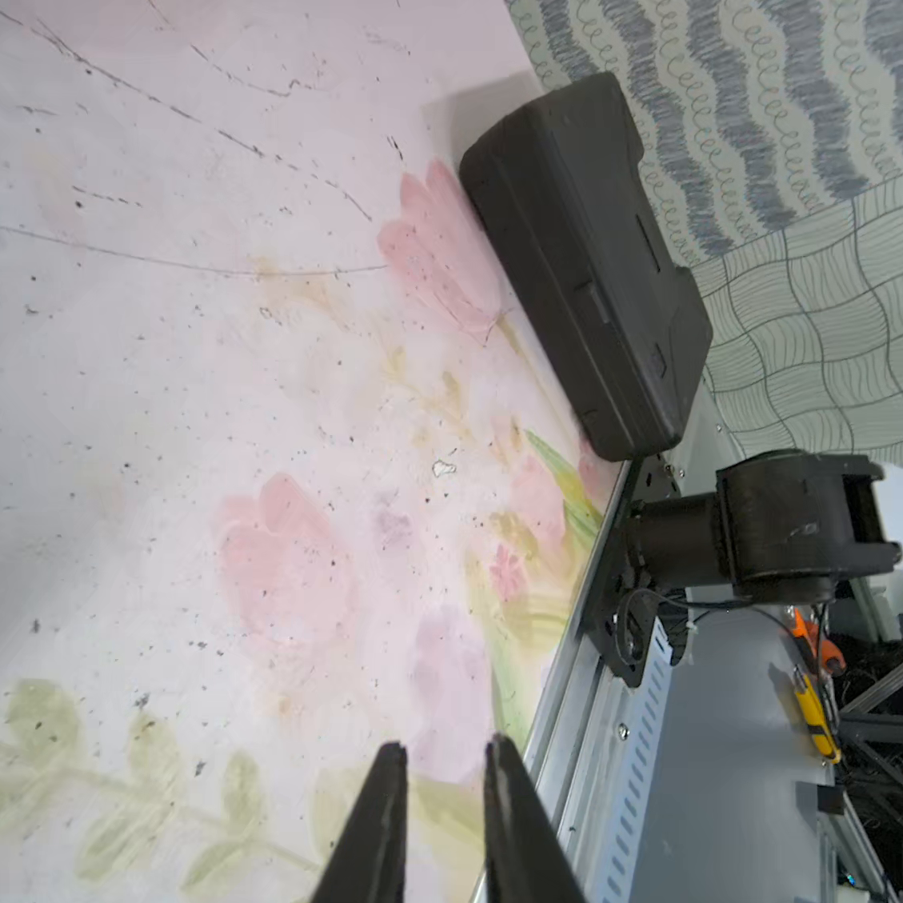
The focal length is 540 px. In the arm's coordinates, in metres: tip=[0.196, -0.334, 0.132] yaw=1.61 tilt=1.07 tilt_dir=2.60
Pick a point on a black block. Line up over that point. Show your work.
Black block: pixel (587, 265)
Where the gripper would land: (187, 729)
Error right in the picture ≈ 0.182 m
Error up in the picture ≈ 0.240 m
Picture right, in the arm's axes = (cos(yaw), sin(yaw)) = (cos(1.61), sin(1.61)) = (-0.039, 0.999)
Picture up, in the arm's axes = (-sin(yaw), cos(yaw)) = (-0.999, -0.039)
Move = error right × picture right + error up × picture up = 0.182 × (-0.039, 0.999) + 0.240 × (-0.999, -0.039) = (-0.247, 0.172) m
New position = tip + move = (0.196, -0.334) + (-0.247, 0.172) = (-0.051, -0.162) m
Length of the move = √((-0.247)² + 0.172²) = 0.301 m
Lined up before moving (within 0.02 m)? 0.301 ≥ 0.02, so no
